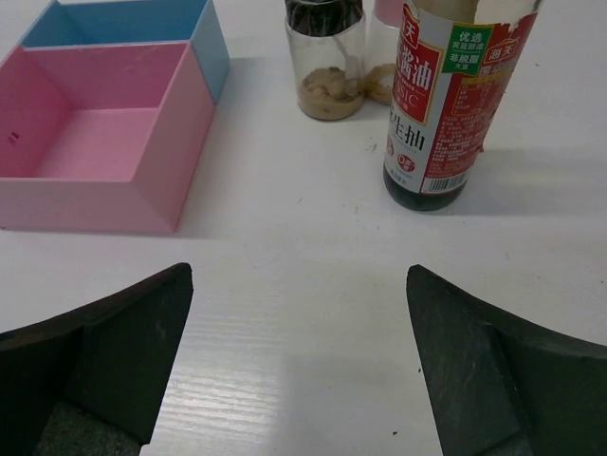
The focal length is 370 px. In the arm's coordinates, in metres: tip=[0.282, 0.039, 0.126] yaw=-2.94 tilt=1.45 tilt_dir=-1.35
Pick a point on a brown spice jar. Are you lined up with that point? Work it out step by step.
Brown spice jar: pixel (325, 62)
Where the gripper would land if it went straight down: (323, 347)
Offset right in the image ≈ 0.009 m
Offset up in the image ≈ 0.203 m
Image right, in the arm's axes = (cos(yaw), sin(yaw)) = (cos(-2.94), sin(-2.94)) = (-0.980, -0.200)
Image up, in the arm's axes = (-sin(yaw), cos(yaw)) = (0.200, -0.980)
Move = offset right * image right + offset up * image up = 0.009 * (-0.980, -0.200) + 0.203 * (0.200, -0.980) = (0.032, -0.201) m
Target = tip + move = (0.282, 0.039) + (0.032, -0.201) = (0.314, -0.162) m
Distance to move = sqrt(0.032^2 + (-0.201)^2) = 0.204 m
Lined up (within 0.02 m)? 0.204 >= 0.02, so no
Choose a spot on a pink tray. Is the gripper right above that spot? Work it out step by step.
Pink tray: pixel (95, 204)
Where the gripper would land if it went straight down: (323, 347)
Offset right in the image ≈ -0.164 m
Offset up in the image ≈ 0.095 m
Image right, in the arm's axes = (cos(yaw), sin(yaw)) = (cos(-2.94), sin(-2.94)) = (-0.980, -0.200)
Image up, in the arm's axes = (-sin(yaw), cos(yaw)) = (0.200, -0.980)
Move = offset right * image right + offset up * image up = -0.164 * (-0.980, -0.200) + 0.095 * (0.200, -0.980) = (0.180, -0.060) m
Target = tip + move = (0.282, 0.039) + (0.180, -0.060) = (0.462, -0.021) m
Distance to move = sqrt(0.180^2 + (-0.060)^2) = 0.190 m
Lined up (within 0.02 m)? 0.190 >= 0.02, so no
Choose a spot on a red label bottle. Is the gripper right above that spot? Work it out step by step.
Red label bottle: pixel (446, 104)
Where the gripper would land if it went straight down: (323, 347)
Offset right in the image ≈ 0.076 m
Offset up in the image ≈ 0.099 m
Image right, in the arm's axes = (cos(yaw), sin(yaw)) = (cos(-2.94), sin(-2.94)) = (-0.980, -0.200)
Image up, in the arm's axes = (-sin(yaw), cos(yaw)) = (0.200, -0.980)
Move = offset right * image right + offset up * image up = 0.076 * (-0.980, -0.200) + 0.099 * (0.200, -0.980) = (-0.055, -0.112) m
Target = tip + move = (0.282, 0.039) + (-0.055, -0.112) = (0.227, -0.073) m
Distance to move = sqrt((-0.055)^2 + (-0.112)^2) = 0.125 m
Lined up (within 0.02 m)? 0.125 >= 0.02, so no
